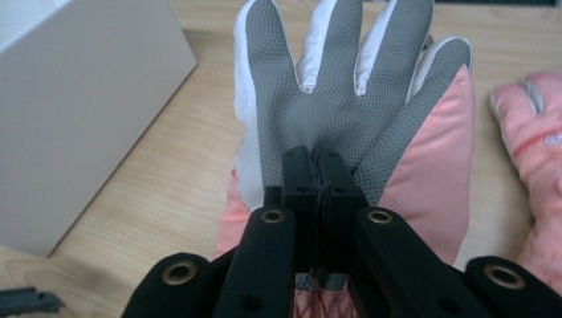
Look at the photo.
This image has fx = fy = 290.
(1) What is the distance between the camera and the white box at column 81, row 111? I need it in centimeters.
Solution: About 26.1 centimeters.
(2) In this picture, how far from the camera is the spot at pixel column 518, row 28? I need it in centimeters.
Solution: About 33.3 centimeters.
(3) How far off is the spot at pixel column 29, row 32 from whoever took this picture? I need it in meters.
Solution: About 0.212 meters.
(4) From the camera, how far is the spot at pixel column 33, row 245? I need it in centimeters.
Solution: About 24.9 centimeters.
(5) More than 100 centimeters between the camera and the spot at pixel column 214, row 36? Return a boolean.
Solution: False
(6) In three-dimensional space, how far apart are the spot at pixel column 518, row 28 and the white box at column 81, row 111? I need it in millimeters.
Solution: About 477 millimeters.
